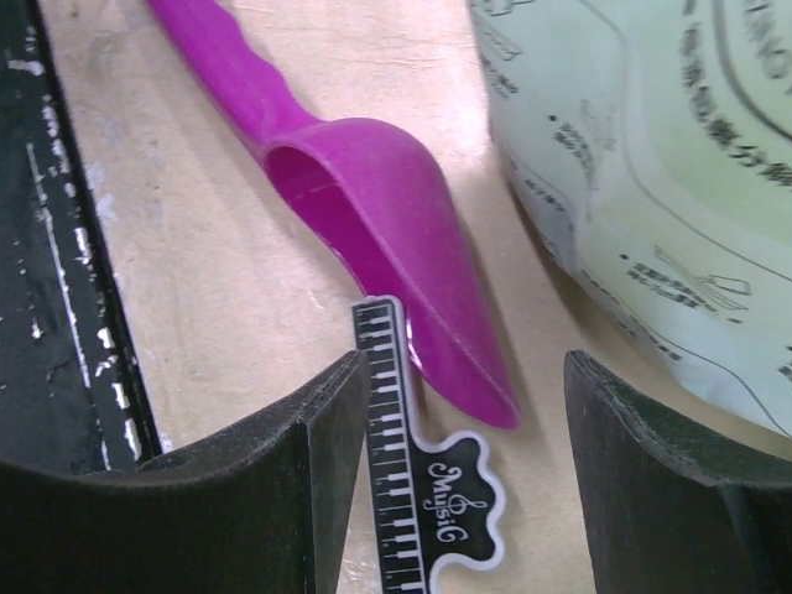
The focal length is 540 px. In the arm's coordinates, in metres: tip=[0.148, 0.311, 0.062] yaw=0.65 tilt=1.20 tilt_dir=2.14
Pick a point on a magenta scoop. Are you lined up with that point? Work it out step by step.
Magenta scoop: pixel (354, 172)
Going straight down, the gripper lands at: (465, 360)
Gap right in the image ≈ -0.034 m
Gap up in the image ≈ 0.055 m
Image right, in the arm's axes = (cos(yaw), sin(yaw)) = (cos(0.65), sin(0.65)) = (0.796, 0.605)
Image up, in the arm's axes = (-sin(yaw), cos(yaw)) = (-0.605, 0.796)
Move = gap right × image right + gap up × image up = -0.034 × (0.796, 0.605) + 0.055 × (-0.605, 0.796) = (-0.060, 0.023) m
New position = tip + move = (0.148, 0.311) + (-0.060, 0.023) = (0.088, 0.334) m
Length of the move = √((-0.060)² + 0.023²) = 0.064 m
Lined up (within 0.02 m)? 0.064 ≥ 0.02, so no
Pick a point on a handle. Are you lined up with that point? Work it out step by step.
Handle: pixel (244, 83)
Going straight down, the gripper lands at: (465, 360)
Gap right in the image ≈ -0.074 m
Gap up in the image ≈ 0.099 m
Image right, in the arm's axes = (cos(yaw), sin(yaw)) = (cos(0.65), sin(0.65)) = (0.796, 0.605)
Image up, in the arm's axes = (-sin(yaw), cos(yaw)) = (-0.605, 0.796)
Move = gap right × image right + gap up × image up = -0.074 × (0.796, 0.605) + 0.099 × (-0.605, 0.796) = (-0.119, 0.034) m
New position = tip + move = (0.148, 0.311) + (-0.119, 0.034) = (0.029, 0.345) m
Length of the move = √((-0.119)² + 0.034²) = 0.124 m
Lined up (within 0.02 m)? 0.124 ≥ 0.02, so no
